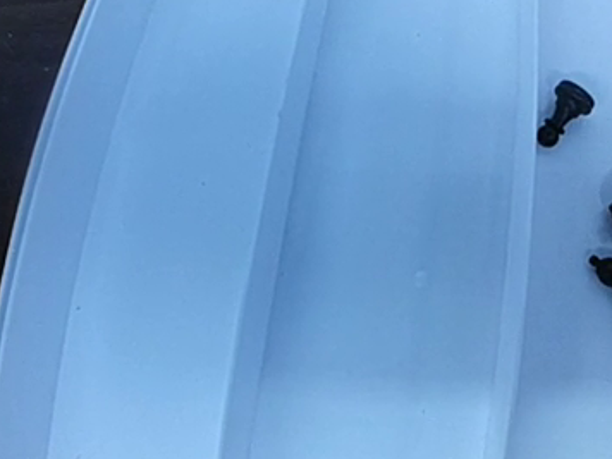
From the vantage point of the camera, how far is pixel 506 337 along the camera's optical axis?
17.8 centimetres

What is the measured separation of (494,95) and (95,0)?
6.09 inches

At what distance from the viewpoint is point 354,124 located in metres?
0.21

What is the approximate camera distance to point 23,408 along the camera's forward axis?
18.6cm

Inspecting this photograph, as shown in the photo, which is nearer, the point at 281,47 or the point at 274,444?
the point at 274,444

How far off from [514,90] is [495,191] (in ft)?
0.13

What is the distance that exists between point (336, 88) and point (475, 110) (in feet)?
0.17

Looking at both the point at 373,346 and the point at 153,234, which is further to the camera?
the point at 153,234

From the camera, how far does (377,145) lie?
20.7 centimetres

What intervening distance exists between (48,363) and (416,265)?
0.456ft

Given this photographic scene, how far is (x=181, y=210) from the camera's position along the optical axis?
0.701 feet

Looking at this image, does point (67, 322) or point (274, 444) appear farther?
point (67, 322)

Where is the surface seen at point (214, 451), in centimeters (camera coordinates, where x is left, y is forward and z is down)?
(3.3, 19.2, 7.7)

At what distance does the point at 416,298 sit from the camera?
193 millimetres

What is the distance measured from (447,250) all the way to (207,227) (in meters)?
0.09

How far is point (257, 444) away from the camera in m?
0.19

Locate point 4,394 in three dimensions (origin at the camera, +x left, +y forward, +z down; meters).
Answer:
(0.102, 0.175, 0.056)

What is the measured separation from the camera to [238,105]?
22.0 cm

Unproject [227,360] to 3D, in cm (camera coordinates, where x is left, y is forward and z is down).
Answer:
(2.7, 19.8, 4.5)

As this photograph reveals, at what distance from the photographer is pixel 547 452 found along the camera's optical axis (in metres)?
0.17

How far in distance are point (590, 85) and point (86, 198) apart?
19.8 cm
